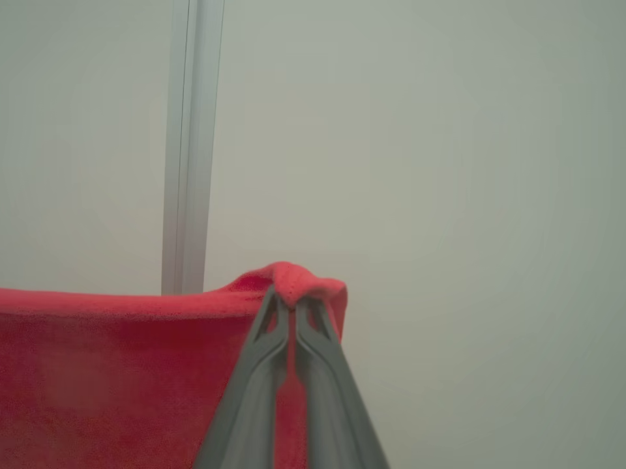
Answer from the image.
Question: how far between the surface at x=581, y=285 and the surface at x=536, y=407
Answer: approximately 137 mm

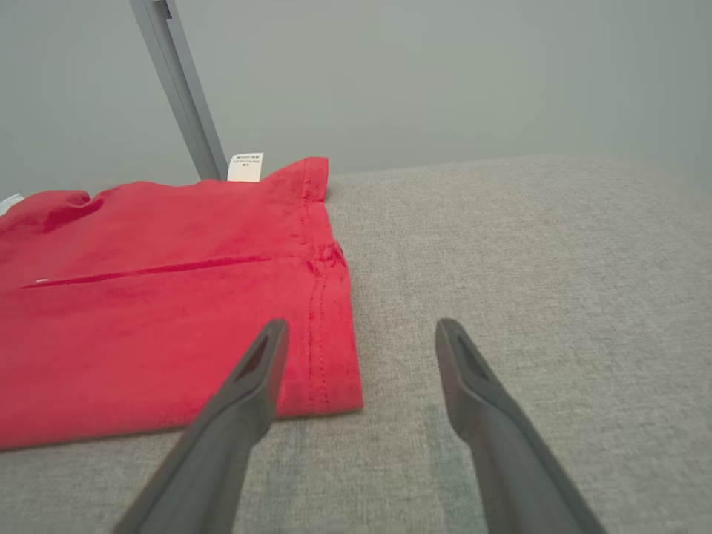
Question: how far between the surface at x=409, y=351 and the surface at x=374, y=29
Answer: approximately 487 mm

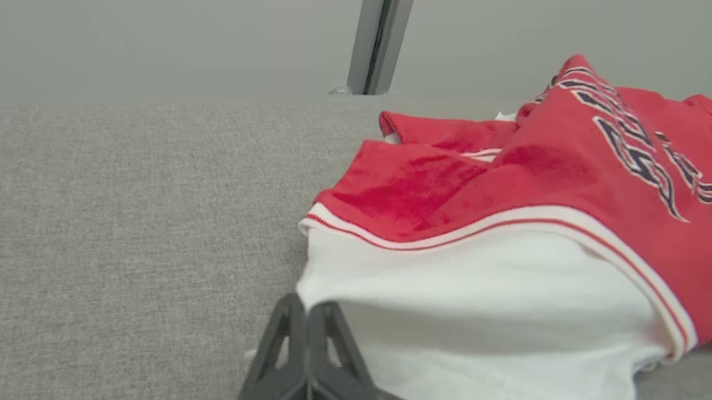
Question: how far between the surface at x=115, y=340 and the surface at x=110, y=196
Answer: approximately 83 mm

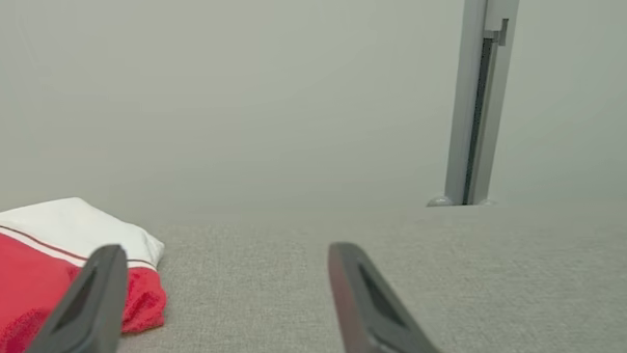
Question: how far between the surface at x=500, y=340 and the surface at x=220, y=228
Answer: approximately 259 mm

